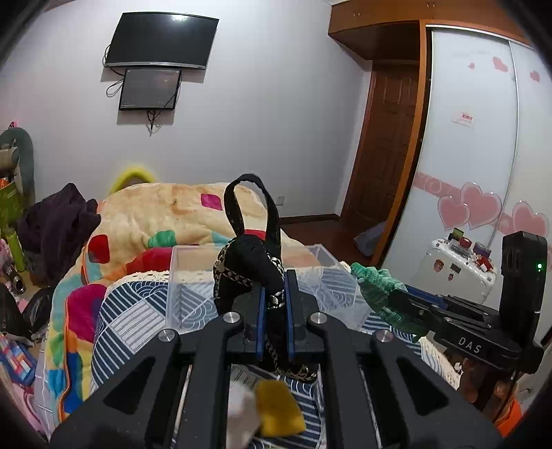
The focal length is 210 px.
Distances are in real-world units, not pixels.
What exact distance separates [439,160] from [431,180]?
13.5 cm

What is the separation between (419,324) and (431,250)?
0.764m

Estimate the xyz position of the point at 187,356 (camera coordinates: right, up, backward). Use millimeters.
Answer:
(-32, -48, -61)

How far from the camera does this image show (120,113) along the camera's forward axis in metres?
0.966

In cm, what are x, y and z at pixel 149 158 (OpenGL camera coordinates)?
(-87.2, 44.7, -122.4)

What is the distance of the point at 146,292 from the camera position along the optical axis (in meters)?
0.280

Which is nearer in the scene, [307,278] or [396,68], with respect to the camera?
[307,278]

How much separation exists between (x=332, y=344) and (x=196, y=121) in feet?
5.096

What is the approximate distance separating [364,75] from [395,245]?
6.311 ft

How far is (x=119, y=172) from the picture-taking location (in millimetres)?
1138

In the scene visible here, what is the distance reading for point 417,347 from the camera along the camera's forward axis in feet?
0.800

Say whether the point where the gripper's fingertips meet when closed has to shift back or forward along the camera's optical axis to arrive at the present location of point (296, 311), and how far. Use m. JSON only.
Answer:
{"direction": "back", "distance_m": 0.046}

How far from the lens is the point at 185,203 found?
709 millimetres

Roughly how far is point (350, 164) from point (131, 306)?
239.0cm

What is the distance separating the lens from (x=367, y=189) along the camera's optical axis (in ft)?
6.850

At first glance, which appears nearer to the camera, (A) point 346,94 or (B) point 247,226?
(B) point 247,226

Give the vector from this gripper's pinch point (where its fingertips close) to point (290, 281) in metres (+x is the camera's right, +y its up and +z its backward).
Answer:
(0.007, 0.005, 0.025)

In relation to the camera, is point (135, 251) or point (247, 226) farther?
point (247, 226)

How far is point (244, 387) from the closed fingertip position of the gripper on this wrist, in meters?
0.159

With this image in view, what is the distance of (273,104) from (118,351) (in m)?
1.768

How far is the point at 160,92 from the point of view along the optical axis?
1007 mm

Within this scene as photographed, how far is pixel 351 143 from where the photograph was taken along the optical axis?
2177 mm

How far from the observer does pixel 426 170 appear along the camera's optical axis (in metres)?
1.041

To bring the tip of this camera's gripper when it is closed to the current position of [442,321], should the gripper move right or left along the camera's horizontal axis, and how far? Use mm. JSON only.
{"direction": "right", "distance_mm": 128}

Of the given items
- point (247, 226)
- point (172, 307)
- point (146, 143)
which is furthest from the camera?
point (146, 143)

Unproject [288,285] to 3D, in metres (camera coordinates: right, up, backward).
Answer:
(0.006, -0.031, -0.103)

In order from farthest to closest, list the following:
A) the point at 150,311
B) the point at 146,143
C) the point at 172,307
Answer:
the point at 146,143, the point at 150,311, the point at 172,307
